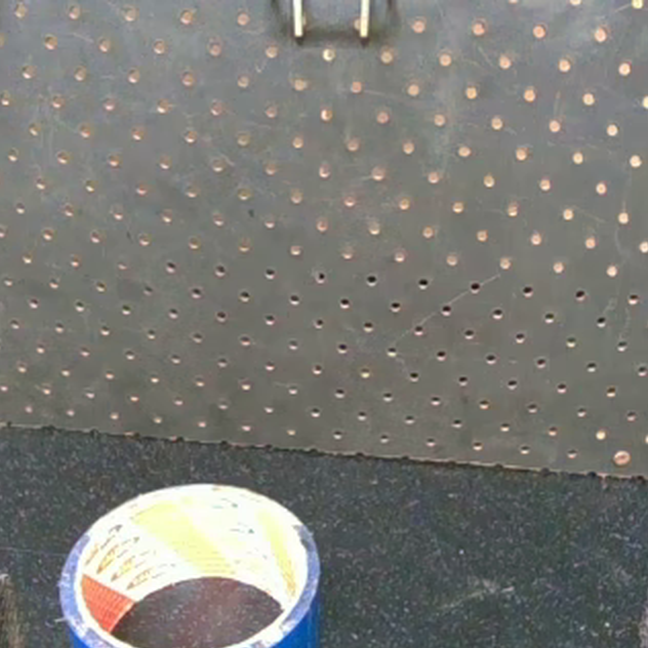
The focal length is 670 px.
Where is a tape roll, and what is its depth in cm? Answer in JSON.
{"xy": [201, 552], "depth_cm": 28.2}
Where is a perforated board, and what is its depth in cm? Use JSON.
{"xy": [552, 234], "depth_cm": 31.4}
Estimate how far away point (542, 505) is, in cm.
34.9
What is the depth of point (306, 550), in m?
0.250
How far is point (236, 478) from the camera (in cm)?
36.2
